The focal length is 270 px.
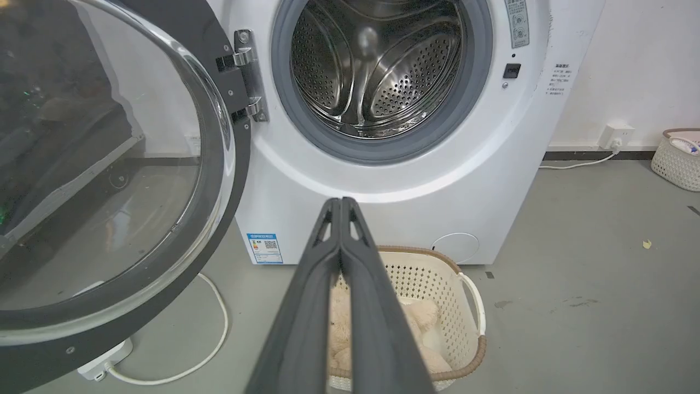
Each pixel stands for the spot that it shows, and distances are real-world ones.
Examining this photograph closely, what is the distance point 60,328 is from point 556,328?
801mm

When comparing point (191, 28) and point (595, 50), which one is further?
point (595, 50)

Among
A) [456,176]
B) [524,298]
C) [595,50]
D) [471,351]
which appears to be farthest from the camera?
[595,50]

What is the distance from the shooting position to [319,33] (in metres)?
0.68

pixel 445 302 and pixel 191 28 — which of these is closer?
pixel 191 28

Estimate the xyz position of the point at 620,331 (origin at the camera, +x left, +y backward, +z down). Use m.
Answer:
(-0.595, -0.546, 0.305)

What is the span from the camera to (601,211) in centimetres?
84.3

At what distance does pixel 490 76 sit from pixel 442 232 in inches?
13.01

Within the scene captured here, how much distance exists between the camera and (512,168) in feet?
1.62

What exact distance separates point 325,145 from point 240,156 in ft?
0.50

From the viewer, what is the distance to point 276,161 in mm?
513

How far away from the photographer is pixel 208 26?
1.069 feet

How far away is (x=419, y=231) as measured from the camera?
1.962ft

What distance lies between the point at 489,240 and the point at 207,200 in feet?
1.92

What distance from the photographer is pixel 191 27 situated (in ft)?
1.00

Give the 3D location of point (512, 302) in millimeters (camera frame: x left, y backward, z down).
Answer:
(-387, -619, 262)

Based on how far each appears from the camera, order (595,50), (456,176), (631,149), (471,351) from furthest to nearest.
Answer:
(631,149) → (595,50) → (456,176) → (471,351)

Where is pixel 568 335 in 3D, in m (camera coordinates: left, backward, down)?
(-0.473, -0.551, 0.308)

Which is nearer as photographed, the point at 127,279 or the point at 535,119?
the point at 127,279

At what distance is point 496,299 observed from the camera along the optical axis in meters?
0.63

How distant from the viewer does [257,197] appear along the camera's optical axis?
555mm

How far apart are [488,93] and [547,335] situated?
52.1 cm

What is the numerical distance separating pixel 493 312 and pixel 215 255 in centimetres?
73.5
